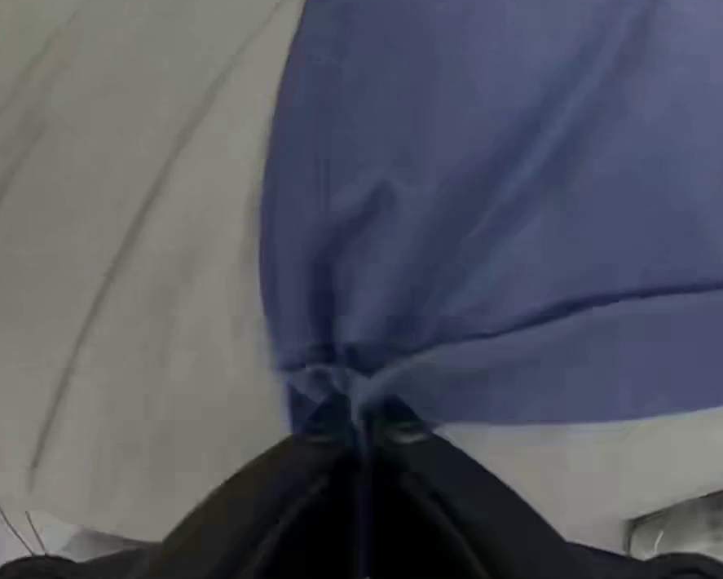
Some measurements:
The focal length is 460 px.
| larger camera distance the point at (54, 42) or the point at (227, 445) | point at (54, 42) |
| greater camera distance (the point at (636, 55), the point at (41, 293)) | point at (636, 55) |
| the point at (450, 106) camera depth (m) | 0.155 |
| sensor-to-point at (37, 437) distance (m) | 0.105 |
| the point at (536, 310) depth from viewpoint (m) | 0.138 |
